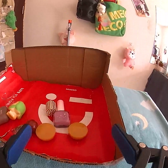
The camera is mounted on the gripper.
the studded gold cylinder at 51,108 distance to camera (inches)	7.9
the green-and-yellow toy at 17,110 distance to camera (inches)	6.3
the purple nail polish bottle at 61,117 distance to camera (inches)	7.3
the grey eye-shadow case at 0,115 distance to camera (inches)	5.8
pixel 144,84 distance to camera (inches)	47.2
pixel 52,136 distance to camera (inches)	5.7
